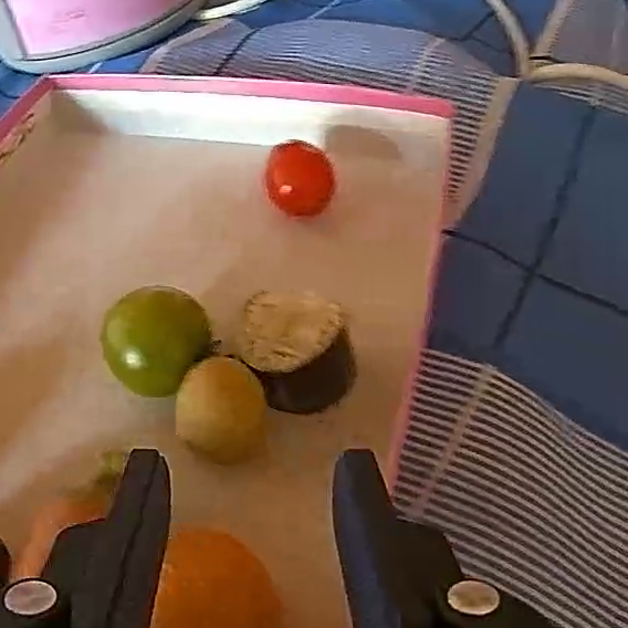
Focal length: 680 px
Q: Before I do anything, I need to know how wide the small round fruit at pixel <156, 331> is.
A: 1.2 in.
Q: What is the depth value of the small round fruit at pixel <156, 331>?
A: 7.6 in.
